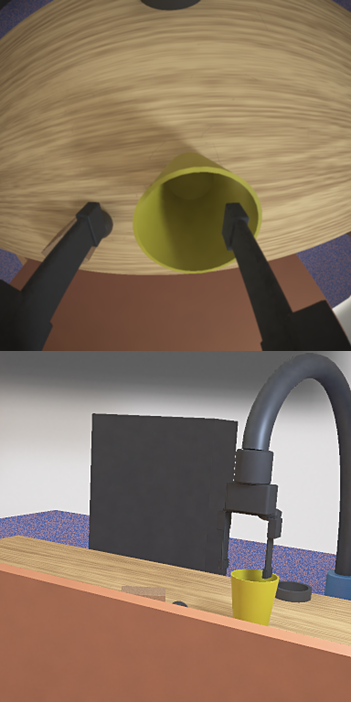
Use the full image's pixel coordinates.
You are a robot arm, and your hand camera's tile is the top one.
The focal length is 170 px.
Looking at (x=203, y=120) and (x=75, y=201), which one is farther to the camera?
(x=75, y=201)

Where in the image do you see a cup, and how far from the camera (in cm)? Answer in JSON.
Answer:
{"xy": [192, 214], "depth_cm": 19.2}

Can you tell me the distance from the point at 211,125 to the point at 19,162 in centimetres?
31.6

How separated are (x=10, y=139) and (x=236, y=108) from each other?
36.4 centimetres

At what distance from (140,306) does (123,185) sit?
20.81 inches

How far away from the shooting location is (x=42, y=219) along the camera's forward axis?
24.7cm

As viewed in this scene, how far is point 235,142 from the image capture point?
19.8 centimetres

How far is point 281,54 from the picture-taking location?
15.6 centimetres

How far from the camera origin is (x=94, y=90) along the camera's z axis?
0.590 ft

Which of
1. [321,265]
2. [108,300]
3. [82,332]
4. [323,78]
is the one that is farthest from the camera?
[321,265]

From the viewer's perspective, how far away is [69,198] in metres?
0.229

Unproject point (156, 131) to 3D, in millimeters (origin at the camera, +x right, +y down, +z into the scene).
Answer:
(-23, -51, 197)

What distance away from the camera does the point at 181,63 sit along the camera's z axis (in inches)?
6.65

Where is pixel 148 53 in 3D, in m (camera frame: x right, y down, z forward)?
(-0.033, -0.143, 0.165)

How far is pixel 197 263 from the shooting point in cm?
13.1

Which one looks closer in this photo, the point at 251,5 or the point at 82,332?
the point at 251,5

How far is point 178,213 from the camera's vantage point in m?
0.189

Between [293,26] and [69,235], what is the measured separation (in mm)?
335
